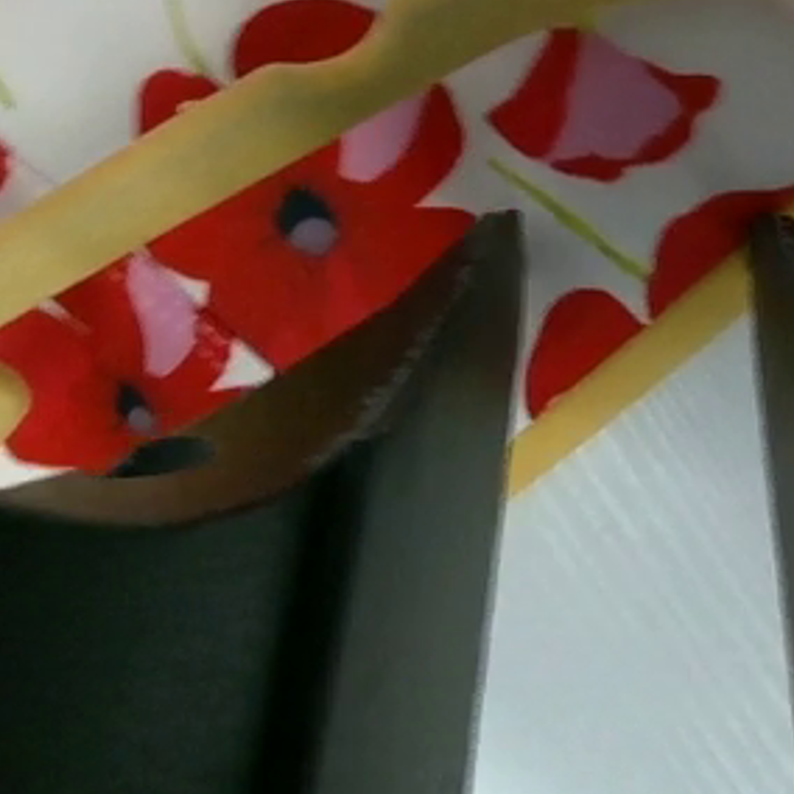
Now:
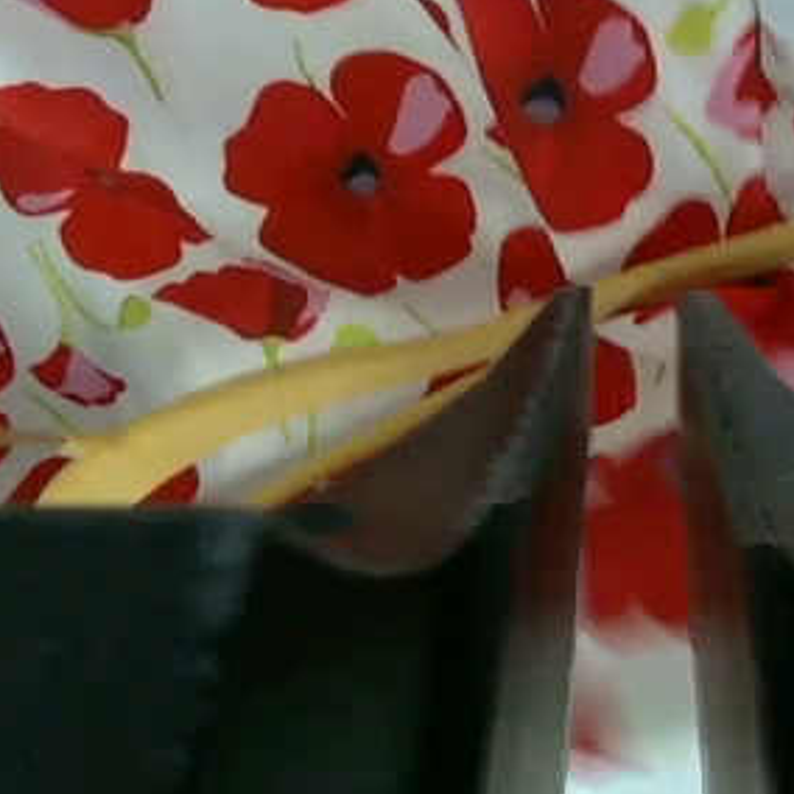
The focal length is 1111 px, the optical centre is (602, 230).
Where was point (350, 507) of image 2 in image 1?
on the gripper
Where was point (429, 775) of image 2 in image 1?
on the gripper
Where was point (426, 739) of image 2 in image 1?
on the gripper
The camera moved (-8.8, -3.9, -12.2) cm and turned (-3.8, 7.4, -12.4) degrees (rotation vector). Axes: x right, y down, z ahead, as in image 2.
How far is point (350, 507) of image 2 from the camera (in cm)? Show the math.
Match in image 1: it moves with the camera, so can't triangulate
Depth by eye ≈ 9.1 cm
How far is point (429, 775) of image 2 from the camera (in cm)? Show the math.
Match in image 1: it moves with the camera, so can't triangulate
Depth by eye ≈ 6.9 cm
